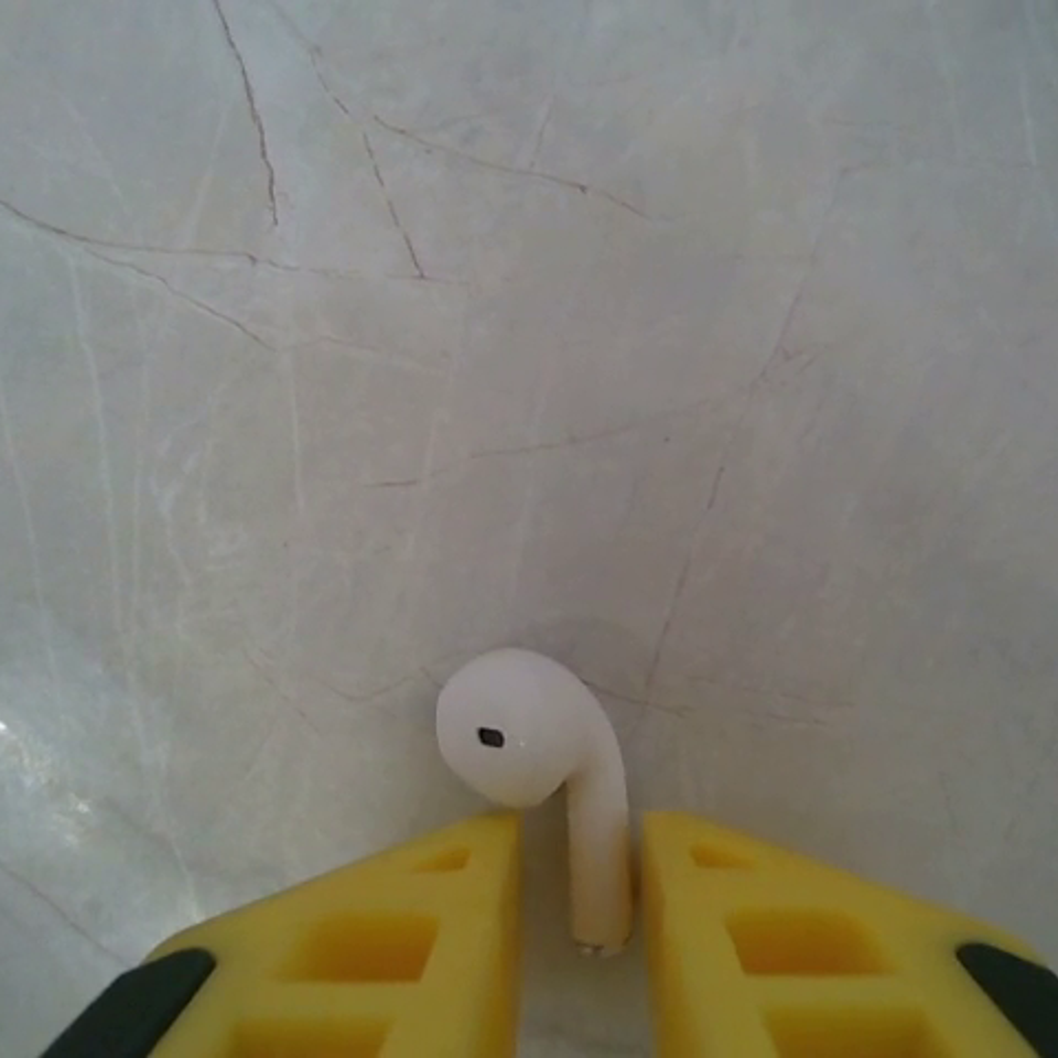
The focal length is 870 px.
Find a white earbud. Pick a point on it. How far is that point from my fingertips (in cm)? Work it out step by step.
Where the fingertips would meet: at (581, 858), depth ~ 9.3 cm
White earbud: at (521, 728), depth ~ 8.4 cm
Ahead = object depth - fingertip depth = 8.4 - 9.3 = -0.9 cm
Right of the fingertips ~ -0.6 cm
Down from the fingertips ~ -1.6 cm
Straight-line distance = sqrt(ahead**2 + right**2 + down**2) = sqrt((-0.9)**2 + (-0.6)**2 + (-1.6)**2) = 1.9 cm
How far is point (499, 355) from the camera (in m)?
0.09
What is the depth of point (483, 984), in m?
0.06
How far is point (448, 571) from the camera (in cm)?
9.2
